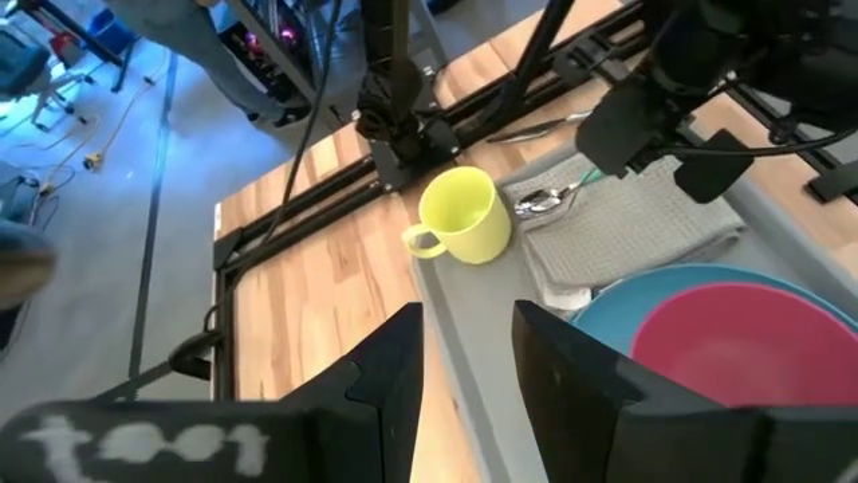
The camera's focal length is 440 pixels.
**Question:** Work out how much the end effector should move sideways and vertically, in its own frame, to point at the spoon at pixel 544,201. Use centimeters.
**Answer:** 12.2 centimeters right, then 7.1 centimeters down

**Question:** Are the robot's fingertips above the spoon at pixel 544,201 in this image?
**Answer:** no

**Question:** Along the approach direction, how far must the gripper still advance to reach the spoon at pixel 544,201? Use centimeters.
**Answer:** 40.6 centimeters

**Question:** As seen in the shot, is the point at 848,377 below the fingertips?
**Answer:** yes

